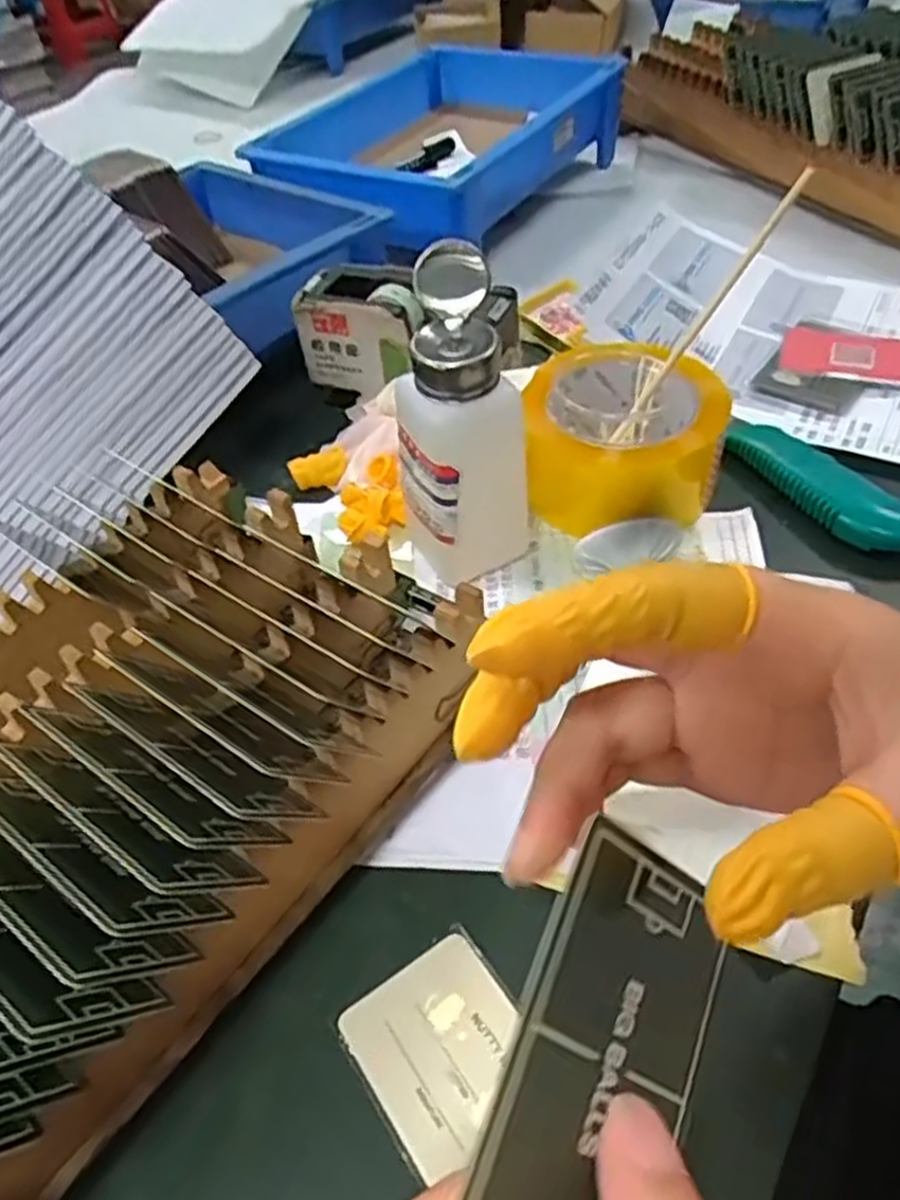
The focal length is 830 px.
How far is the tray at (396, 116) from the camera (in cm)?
71.2
